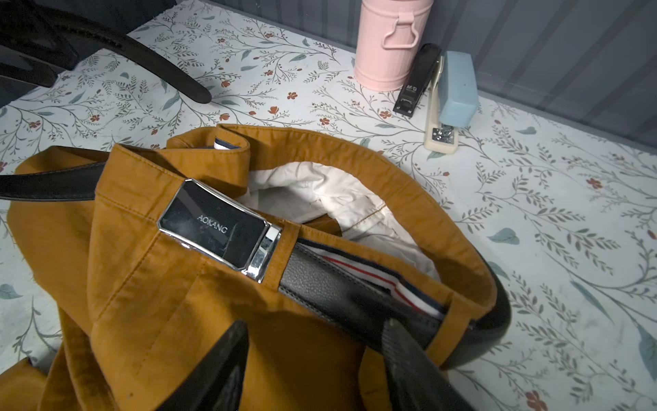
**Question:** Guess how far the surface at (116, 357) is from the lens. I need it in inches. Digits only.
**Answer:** 4.9

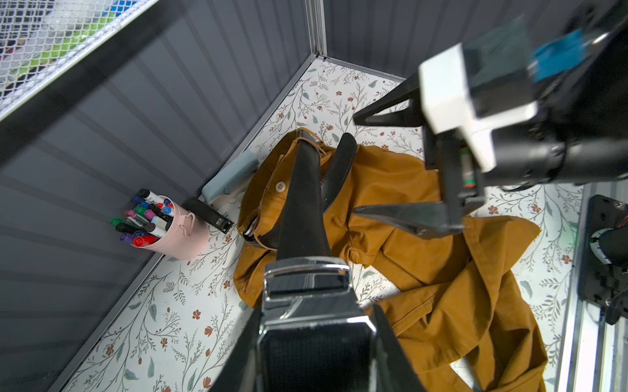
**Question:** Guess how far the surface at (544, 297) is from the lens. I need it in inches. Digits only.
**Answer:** 14.8

